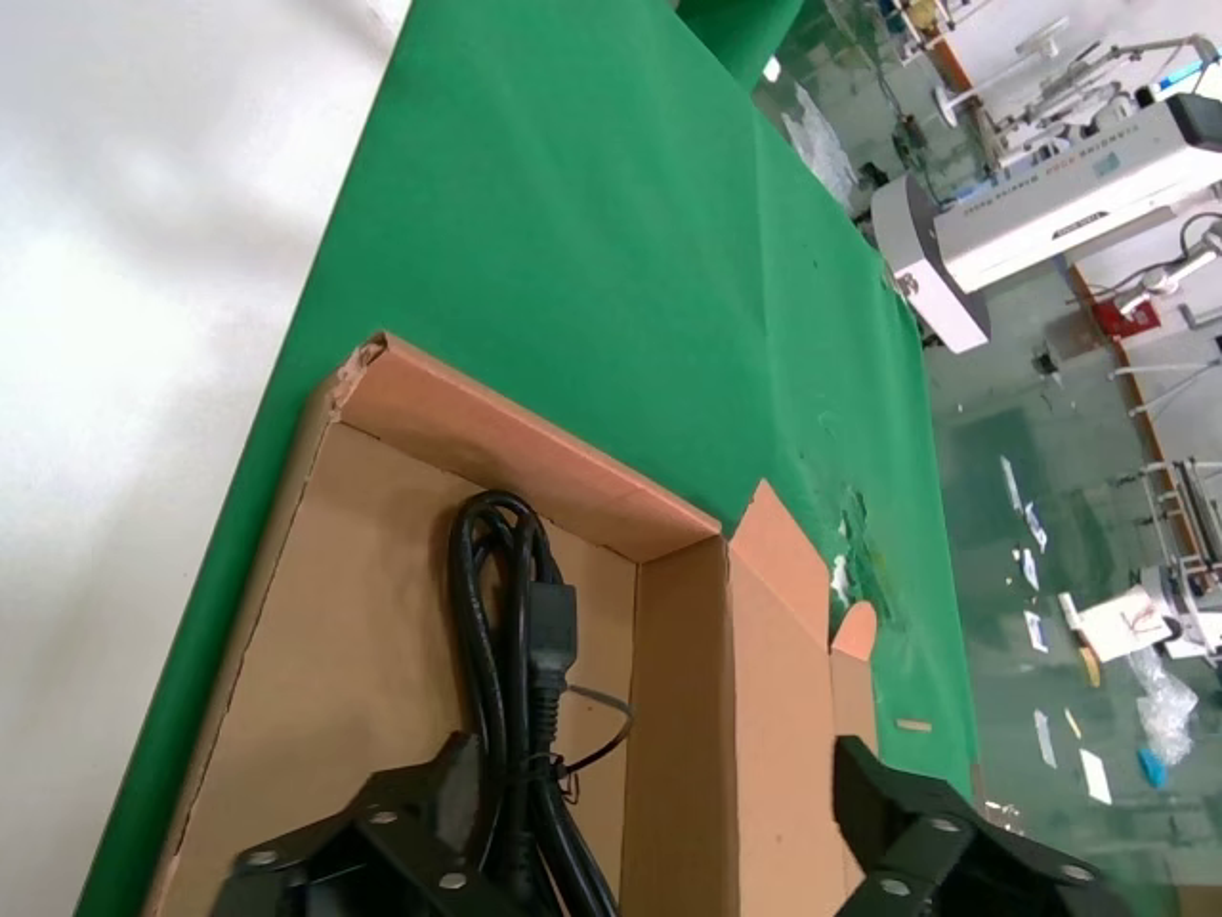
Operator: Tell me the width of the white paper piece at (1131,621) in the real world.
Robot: approximately 0.344 meters
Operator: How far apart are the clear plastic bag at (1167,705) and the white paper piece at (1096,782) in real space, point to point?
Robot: approximately 1.370 meters
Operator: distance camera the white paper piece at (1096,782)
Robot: approximately 2.994 meters
